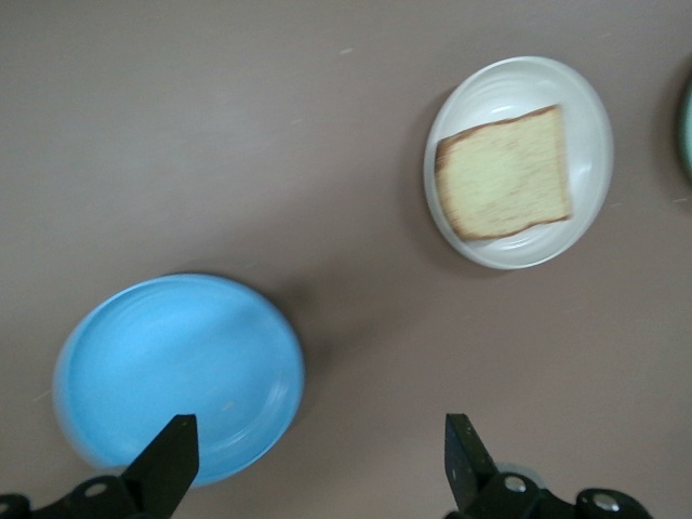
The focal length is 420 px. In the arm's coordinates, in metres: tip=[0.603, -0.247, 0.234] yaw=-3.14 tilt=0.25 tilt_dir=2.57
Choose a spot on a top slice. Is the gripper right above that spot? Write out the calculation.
Top slice: at (501, 172)
Going straight down, the gripper lands at: (285, 276)
Gap right in the image ≈ 0.210 m
Gap up in the image ≈ 0.092 m
Image right, in the arm's axes = (cos(yaw), sin(yaw)) = (cos(-3.14), sin(-3.14)) = (-1.000, -0.002)
Image up, in the arm's axes = (-sin(yaw), cos(yaw)) = (0.002, -1.000)
Move = gap right × image right + gap up × image up = 0.210 × (-1.000, -0.002) + 0.092 × (0.002, -1.000) = (-0.210, -0.092) m
Target = tip + move = (0.603, -0.247) + (-0.210, -0.092) = (0.393, -0.339) m
Distance to move = √((-0.210)² + (-0.092)²) = 0.229 m
Lined up (within 0.02 m)? 0.229 ≥ 0.02, so no
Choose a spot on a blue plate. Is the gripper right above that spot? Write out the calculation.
Blue plate: at (181, 343)
Going straight down, the gripper lands at: (285, 276)
Gap right in the image ≈ -0.097 m
Gap up in the image ≈ -0.053 m
Image right, in the arm's axes = (cos(yaw), sin(yaw)) = (cos(-3.14), sin(-3.14)) = (-1.000, -0.002)
Image up, in the arm's axes = (-sin(yaw), cos(yaw)) = (0.002, -1.000)
Move = gap right × image right + gap up × image up = -0.097 × (-1.000, -0.002) + (-0.053) × (0.002, -1.000) = (0.097, 0.053) m
Target = tip + move = (0.603, -0.247) + (0.097, 0.053) = (0.700, -0.194) m
Distance to move = √(0.097² + 0.053²) = 0.111 m
Lined up (within 0.02 m)? 0.111 ≥ 0.02, so no
